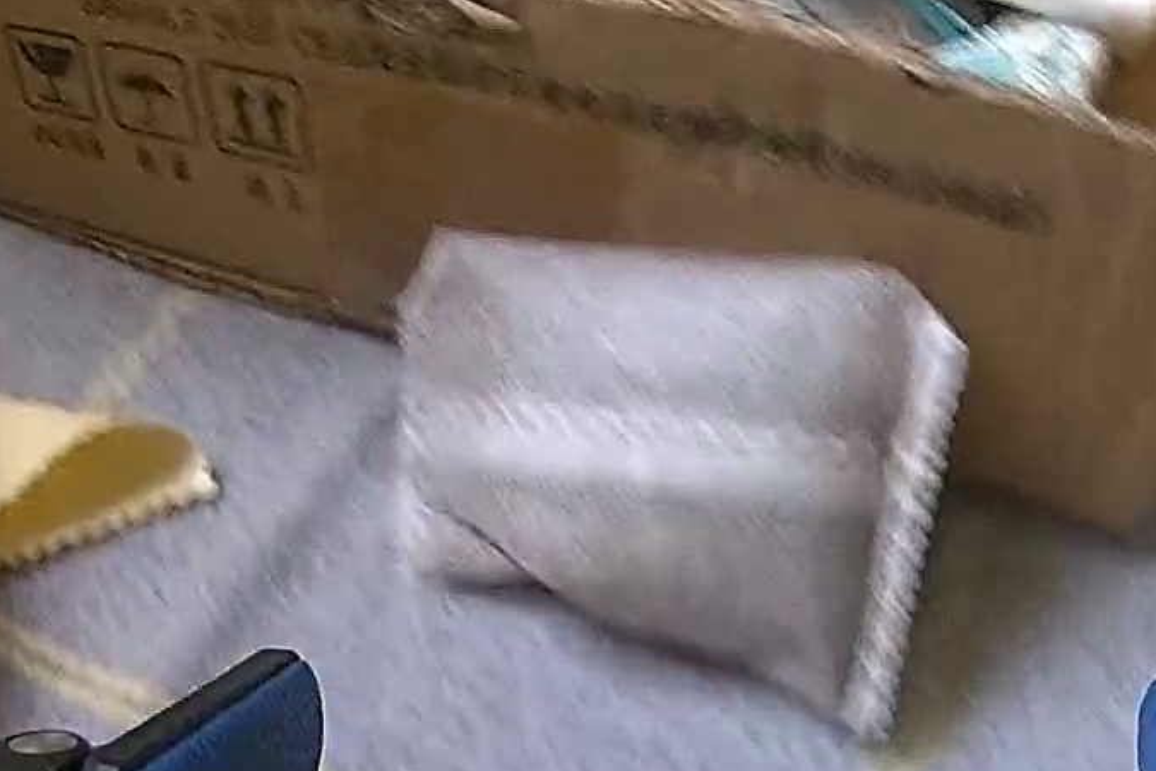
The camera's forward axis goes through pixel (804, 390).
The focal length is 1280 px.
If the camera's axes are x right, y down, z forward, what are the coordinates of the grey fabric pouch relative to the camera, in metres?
(-0.010, 0.013, 0.185)
